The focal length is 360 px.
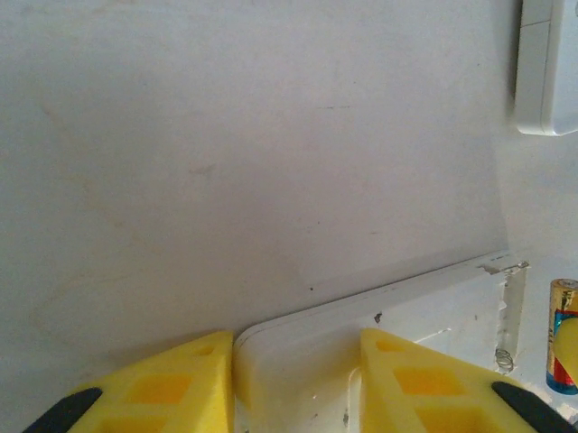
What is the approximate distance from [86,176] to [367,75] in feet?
0.232

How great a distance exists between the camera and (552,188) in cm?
15.5

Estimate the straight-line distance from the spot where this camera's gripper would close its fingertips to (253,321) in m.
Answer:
0.013

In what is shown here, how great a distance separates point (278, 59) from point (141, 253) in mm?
53

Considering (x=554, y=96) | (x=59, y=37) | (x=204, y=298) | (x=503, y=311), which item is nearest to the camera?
(x=59, y=37)

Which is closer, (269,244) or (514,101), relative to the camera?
(269,244)

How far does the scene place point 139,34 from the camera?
66mm

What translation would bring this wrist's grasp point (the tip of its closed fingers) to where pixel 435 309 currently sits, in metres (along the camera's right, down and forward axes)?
(0.043, -0.006, 0.015)

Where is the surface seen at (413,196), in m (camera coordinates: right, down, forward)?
(0.039, -0.006, 0.112)

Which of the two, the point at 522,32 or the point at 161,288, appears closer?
the point at 161,288

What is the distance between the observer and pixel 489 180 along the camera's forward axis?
131mm

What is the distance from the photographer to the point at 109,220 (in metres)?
0.071

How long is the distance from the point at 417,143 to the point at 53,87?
0.093 m

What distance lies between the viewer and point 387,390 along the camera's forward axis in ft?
0.203

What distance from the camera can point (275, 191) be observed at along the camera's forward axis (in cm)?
8.8

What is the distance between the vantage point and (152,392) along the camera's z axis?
68 millimetres

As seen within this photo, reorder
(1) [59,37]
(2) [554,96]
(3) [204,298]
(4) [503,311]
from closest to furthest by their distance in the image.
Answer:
(1) [59,37]
(3) [204,298]
(2) [554,96]
(4) [503,311]

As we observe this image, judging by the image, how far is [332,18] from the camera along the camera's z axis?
0.275 ft

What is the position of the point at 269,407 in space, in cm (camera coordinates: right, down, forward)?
(-0.5, 4.5, 8.2)

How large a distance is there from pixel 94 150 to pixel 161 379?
0.153 ft

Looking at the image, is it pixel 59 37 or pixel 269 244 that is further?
pixel 269 244

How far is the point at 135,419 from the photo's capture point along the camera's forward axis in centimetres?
5.8

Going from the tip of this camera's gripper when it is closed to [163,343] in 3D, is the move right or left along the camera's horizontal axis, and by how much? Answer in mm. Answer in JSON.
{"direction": "left", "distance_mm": 31}

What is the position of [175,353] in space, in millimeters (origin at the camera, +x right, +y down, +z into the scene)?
(-25, 30, 77)

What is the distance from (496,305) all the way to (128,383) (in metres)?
0.118

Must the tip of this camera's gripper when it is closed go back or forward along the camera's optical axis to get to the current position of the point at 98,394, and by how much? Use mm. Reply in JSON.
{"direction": "back", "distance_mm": 32}

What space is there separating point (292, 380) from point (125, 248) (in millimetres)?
49
